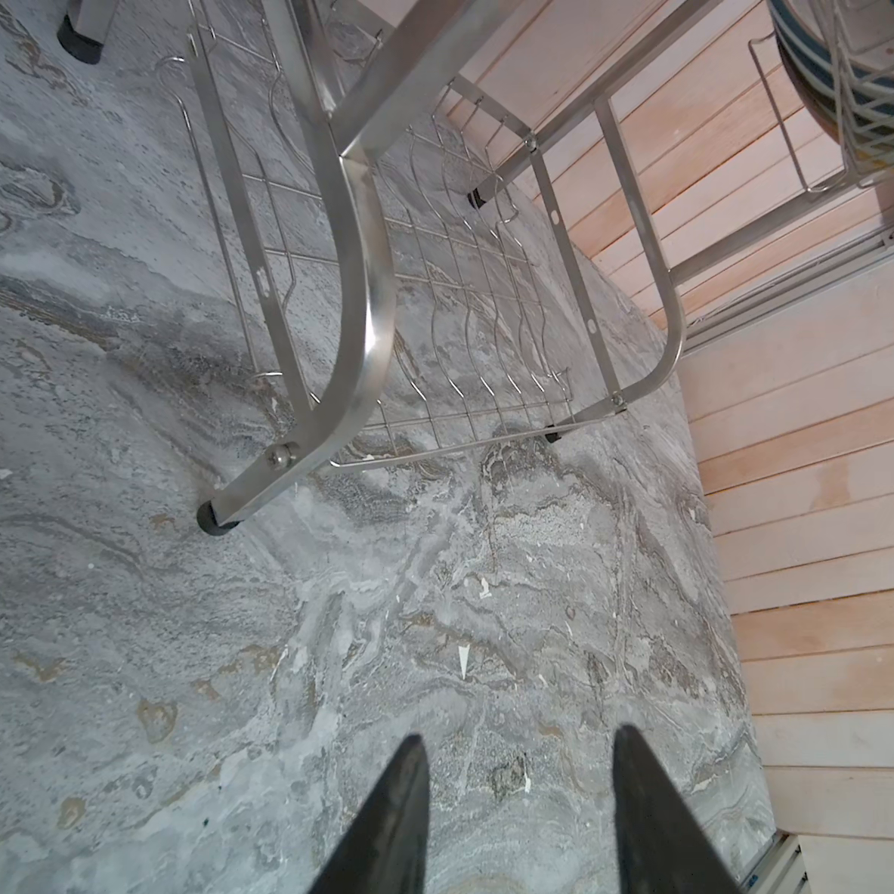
How far laterally do the gripper fingers have to travel to be aligned with the dish rack seen at x=422, y=372 (millimeters)? Answer in a sentence.
Compared with the fingertips, the dish rack seen at x=422, y=372 sits off to the side by 73 mm to the left.
Along the approach direction, how far is the dish rack seen at x=422, y=372 past the fingertips (millimeters)? Answer in a sentence.
The dish rack seen at x=422, y=372 lies ahead of the gripper tips, along the gripper axis, by 294 mm.
